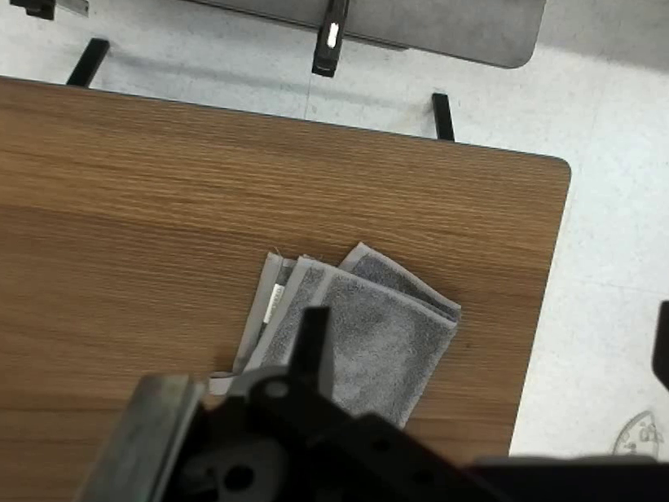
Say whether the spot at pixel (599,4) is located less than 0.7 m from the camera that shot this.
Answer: no
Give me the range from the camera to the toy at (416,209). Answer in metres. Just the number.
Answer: toy not visible
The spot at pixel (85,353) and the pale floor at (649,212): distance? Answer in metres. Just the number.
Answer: 1.158
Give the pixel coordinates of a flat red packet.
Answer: not found
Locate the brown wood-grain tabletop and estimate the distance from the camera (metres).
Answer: (79,235), 0.557 m
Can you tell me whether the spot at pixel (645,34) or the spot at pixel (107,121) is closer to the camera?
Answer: spot at pixel (107,121)
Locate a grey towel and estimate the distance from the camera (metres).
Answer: (388,342), 0.584 m
